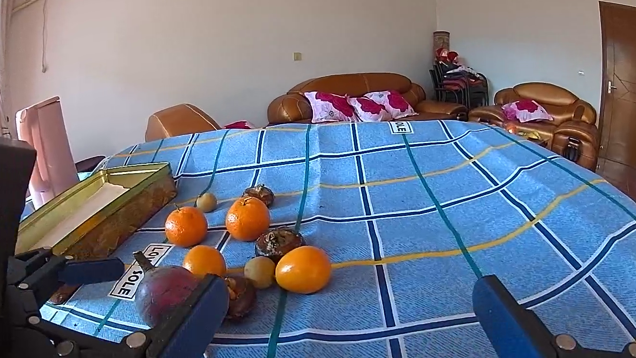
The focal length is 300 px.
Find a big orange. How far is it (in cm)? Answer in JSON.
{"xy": [304, 269], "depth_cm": 20.4}
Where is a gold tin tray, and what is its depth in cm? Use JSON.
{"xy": [149, 184], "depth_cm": 34.2}
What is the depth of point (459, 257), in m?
0.24
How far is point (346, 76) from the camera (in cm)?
304.6
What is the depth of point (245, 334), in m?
0.17
